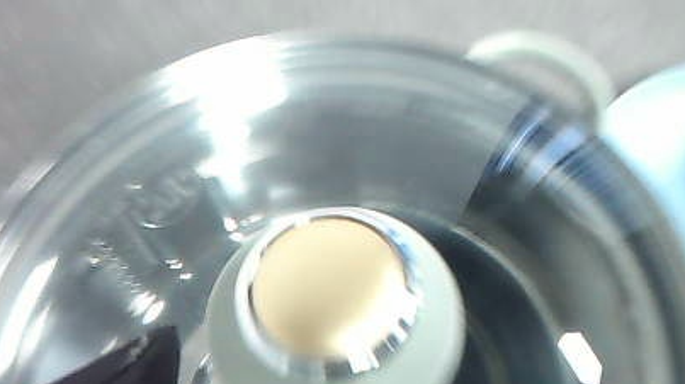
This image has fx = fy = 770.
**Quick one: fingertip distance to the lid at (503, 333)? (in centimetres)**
The gap is 22.0 cm.

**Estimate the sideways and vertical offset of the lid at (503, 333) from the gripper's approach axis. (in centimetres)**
Shift 2.8 cm to the right and 11.0 cm down.

